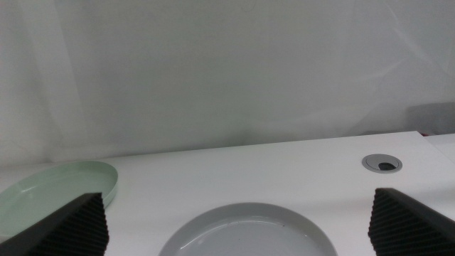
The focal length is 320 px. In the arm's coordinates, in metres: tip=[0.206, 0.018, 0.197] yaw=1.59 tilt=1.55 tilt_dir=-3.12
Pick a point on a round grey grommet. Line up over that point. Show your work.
Round grey grommet: pixel (379, 163)
Going straight down, the gripper lands: below the image
Error right in the image ≈ 0.214 m
Error up in the image ≈ 0.351 m
Image right, in the arm's axes = (cos(yaw), sin(yaw)) = (cos(1.59), sin(1.59)) = (-0.019, 1.000)
Image up, in the arm's axes = (-sin(yaw), cos(yaw)) = (-1.000, -0.019)
Move = error right · image right + error up · image up = 0.214 · (-0.019, 1.000) + 0.351 · (-1.000, -0.019) = (-0.355, 0.207) m
Goal = tip + move = (0.206, 0.018) + (-0.355, 0.207) = (-0.149, 0.225) m
Distance to move = √((-0.355)² + 0.207²) = 0.411 m
Already lined up (within 0.02 m)? 0.411 ≥ 0.02, so no
